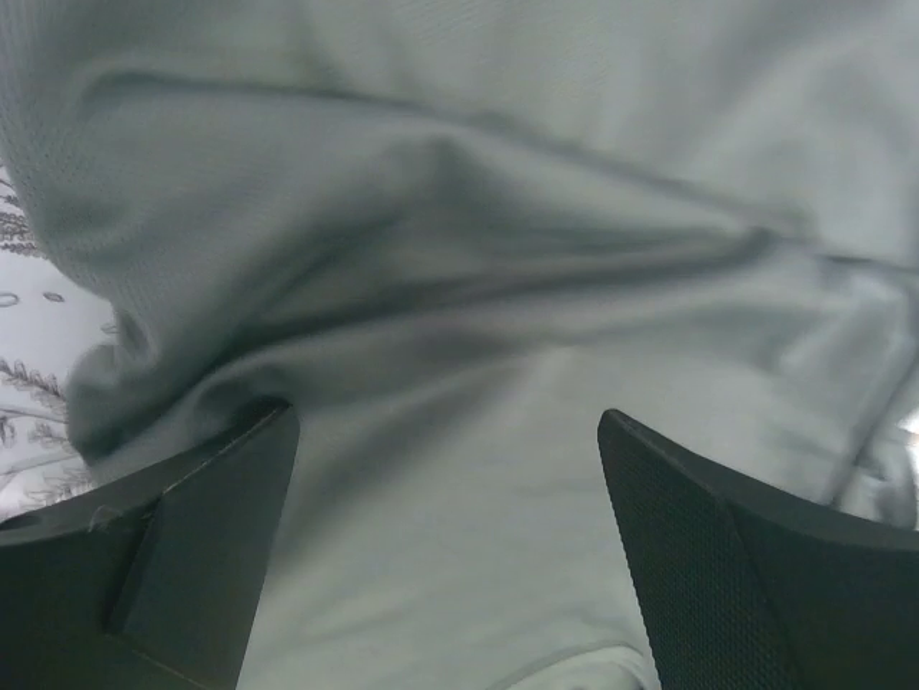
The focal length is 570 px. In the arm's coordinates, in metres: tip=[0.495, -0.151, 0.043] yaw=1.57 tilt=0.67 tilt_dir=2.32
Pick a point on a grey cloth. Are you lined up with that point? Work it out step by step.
Grey cloth: pixel (470, 226)
Where the gripper would land if lowered straight down: (409, 386)
Error right in the image ≈ 0.018 m
Error up in the image ≈ 0.046 m
Image right, in the arm's axes = (cos(yaw), sin(yaw)) = (cos(1.57), sin(1.57)) = (0.001, 1.000)
Image up, in the arm's axes = (-sin(yaw), cos(yaw)) = (-1.000, 0.001)
Move = error right · image right + error up · image up = 0.018 · (0.001, 1.000) + 0.046 · (-1.000, 0.001) = (-0.046, 0.018) m
Goal = tip + move = (0.495, -0.151) + (-0.046, 0.018) = (0.449, -0.133) m
Distance to move = √((-0.046)² + 0.018²) = 0.049 m
Lined up (within 0.02 m)? 0.049 ≥ 0.02, so no
